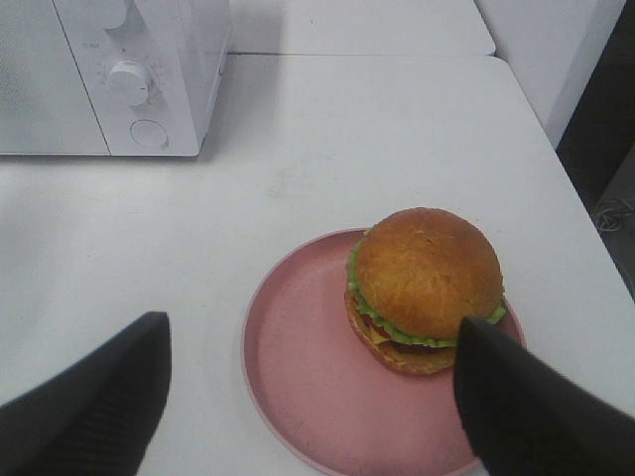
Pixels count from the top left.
finger alignment to the round pink plate at x=298, y=376 = 1cm left, then 16cm down
the burger at x=428, y=288 distance (gripper tips) = 21cm
axial distance tip to the round pink plate at x=298, y=376 = 20cm
